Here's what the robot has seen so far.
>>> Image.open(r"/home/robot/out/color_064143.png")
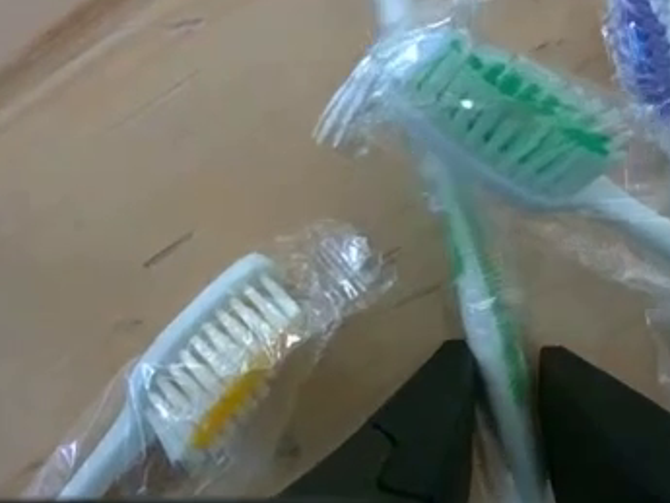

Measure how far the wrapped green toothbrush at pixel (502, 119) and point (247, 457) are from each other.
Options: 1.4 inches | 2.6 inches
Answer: 2.6 inches
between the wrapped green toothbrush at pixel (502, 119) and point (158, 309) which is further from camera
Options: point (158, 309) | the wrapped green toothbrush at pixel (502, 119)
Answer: point (158, 309)
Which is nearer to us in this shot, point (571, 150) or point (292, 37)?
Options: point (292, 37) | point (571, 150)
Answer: point (571, 150)
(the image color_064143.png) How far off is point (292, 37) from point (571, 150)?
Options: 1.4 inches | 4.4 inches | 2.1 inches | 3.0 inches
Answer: 2.1 inches
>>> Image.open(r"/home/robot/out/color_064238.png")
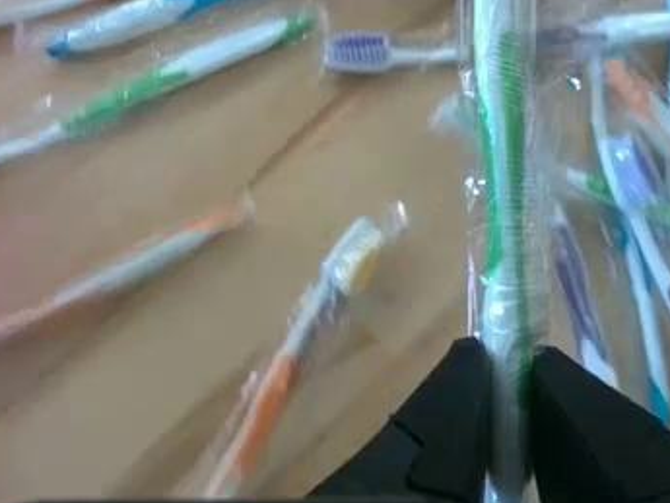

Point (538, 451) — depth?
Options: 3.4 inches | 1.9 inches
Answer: 3.4 inches
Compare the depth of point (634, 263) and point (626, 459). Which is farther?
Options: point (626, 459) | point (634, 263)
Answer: point (634, 263)
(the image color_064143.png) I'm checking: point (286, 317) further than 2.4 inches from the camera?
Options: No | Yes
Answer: Yes
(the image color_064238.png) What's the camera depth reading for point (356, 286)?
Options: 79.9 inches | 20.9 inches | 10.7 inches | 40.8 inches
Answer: 10.7 inches
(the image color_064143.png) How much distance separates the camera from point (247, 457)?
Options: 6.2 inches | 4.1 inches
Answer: 4.1 inches
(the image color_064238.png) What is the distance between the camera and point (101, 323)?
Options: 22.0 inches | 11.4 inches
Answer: 11.4 inches
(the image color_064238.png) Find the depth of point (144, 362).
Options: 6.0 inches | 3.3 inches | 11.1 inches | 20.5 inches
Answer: 11.1 inches
